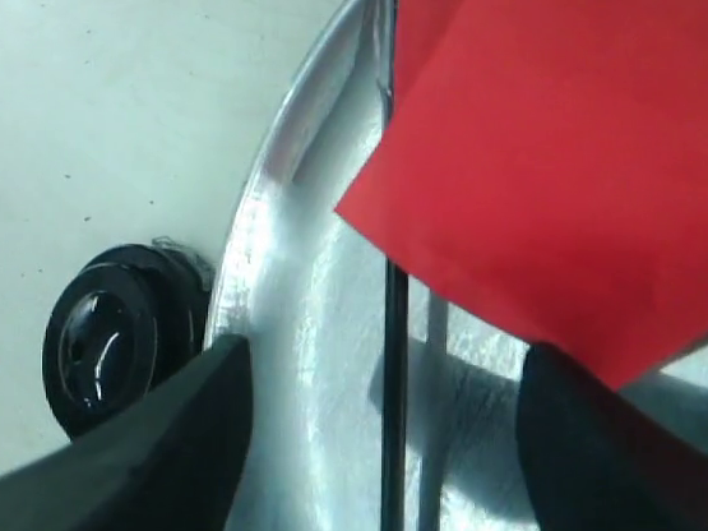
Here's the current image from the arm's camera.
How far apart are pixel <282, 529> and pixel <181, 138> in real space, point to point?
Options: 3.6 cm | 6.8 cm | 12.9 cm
12.9 cm

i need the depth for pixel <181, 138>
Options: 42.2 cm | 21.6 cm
21.6 cm

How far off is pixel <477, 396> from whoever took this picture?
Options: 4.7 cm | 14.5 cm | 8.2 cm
14.5 cm

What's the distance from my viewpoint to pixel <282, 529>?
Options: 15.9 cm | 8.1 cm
15.9 cm

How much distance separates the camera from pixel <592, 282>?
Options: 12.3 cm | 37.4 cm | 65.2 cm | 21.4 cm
12.3 cm

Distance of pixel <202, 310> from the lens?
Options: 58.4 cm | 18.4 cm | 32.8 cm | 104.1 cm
18.4 cm

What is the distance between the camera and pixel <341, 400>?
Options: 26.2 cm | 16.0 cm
16.0 cm

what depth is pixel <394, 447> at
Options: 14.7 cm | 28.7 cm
14.7 cm

